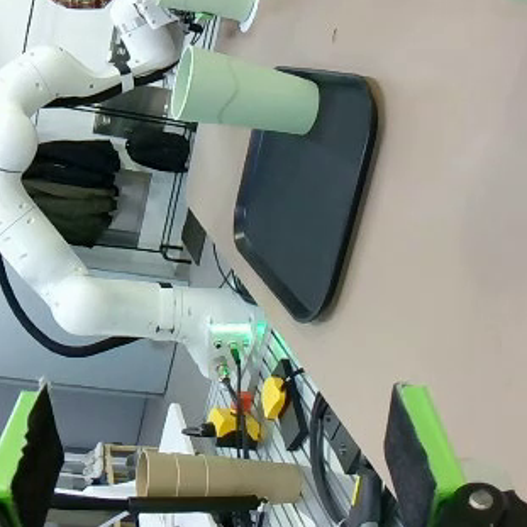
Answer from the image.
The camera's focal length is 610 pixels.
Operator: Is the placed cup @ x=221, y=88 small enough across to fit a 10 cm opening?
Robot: yes
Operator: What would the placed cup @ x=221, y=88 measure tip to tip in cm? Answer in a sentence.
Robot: In real life, the placed cup @ x=221, y=88 is about 16.8 cm long.
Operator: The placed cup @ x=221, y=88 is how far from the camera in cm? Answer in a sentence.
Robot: The distance from the camera to the placed cup @ x=221, y=88 is 65.0 cm.
